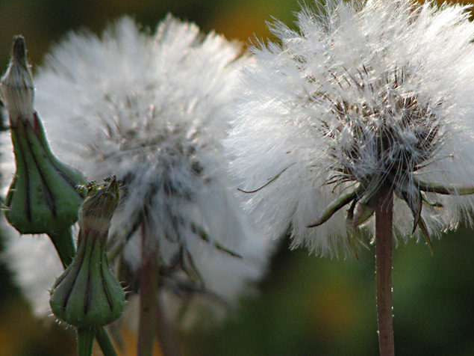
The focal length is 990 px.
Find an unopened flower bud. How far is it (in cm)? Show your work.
Pixel: (90, 266)
Edges: (83, 327), (102, 185)
Size in pixels = sqrt((102 - 83)**2 + (327 - 185)**2) = 143 px
True size ~ 1.4 cm
Depth = focal length * true size / size in pixels = 990 * 1.4 / 143 = 9.7 cm
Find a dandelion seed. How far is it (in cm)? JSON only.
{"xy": [376, 120], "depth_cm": 10.3}
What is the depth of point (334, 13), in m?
0.111
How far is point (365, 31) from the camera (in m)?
0.108
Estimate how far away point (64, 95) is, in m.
0.140
